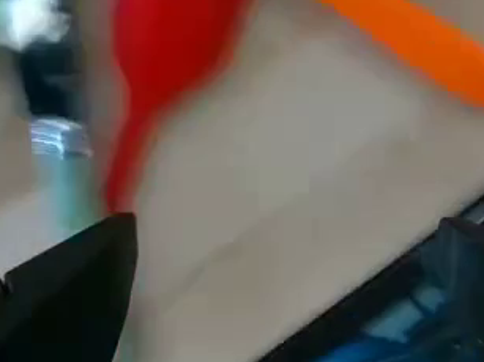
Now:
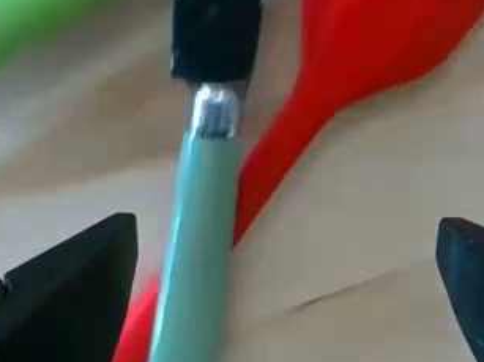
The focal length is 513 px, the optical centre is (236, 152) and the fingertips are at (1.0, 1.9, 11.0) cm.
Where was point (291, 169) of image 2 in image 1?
[146, 168]
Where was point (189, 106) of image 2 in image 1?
[48, 139]
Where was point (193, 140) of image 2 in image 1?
[61, 162]
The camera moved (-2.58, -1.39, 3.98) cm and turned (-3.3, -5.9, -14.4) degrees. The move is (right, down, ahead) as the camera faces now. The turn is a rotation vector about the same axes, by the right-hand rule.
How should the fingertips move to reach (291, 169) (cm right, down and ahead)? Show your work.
Match in image 1: (146, 168)
Lens distortion: small
Corrected for the turn = (146, 168) rotated by (3.3, 5.9, 14.4) degrees = (202, 123)
Disparity in x = 202 − 291 = -89 px
Pixels from centre = 202 − 236 = -34 px
Depth = (focal length × move right − pixels from centre × move ahead) / disparity = (513 × (-2.58) − (-34) × 3.98) / (-89) = (-1323.54 − (-135.32)) / (-89) = -1188.22 / (-89) = 13.4 cm
Right of the camera = (x − centre x) × depth / focal length = (291 − 236) × 13.4 / 513 = 1.4 cm
Down from the camera = (y − centre y) × depth / focal length = (169 − 152) × 13.4 / 513 = 0.4 cm
Offset = (right, down, depth) − fingertips = (1.4, 0.4, 13.4) − (1.0, 1.9, 11.0) = (0.4, -1.5, 2.4) cm
Between the fingers? no
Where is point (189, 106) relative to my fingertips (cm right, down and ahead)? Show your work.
Match in image 1: (48, 139)
Lens distortion: small
Corrected for the turn = (48, 139) rotated by (3.3, 5.9, 14.4) degrees = (117, 72)
Disparity in x = 117 − 189 = -72 px
Pixels from centre = 117 − 236 = -119 px
Depth = (focal length × move right − pixels from centre × move ahead) / disparity = (513 × (-2.58) − (-119) × 3.98) / (-72) = (-1323.54 − (-473.62)) / (-72) = -849.92 / (-72) = 11.8 cm
Right of the camera = (x − centre x) × depth / focal length = (189 − 236) × 11.8 / 513 = -1.1 cm
Down from the camera = (y − centre y) × depth / focal length = (106 − 152) × 11.8 / 513 = -1.1 cm
Offset = (right, down, depth) − fingertips = (-1.1, -1.1, 11.8) − (1.0, 1.9, 11.0) = (-2.1, -3.0, 0.8) cm
Between the fingers? no
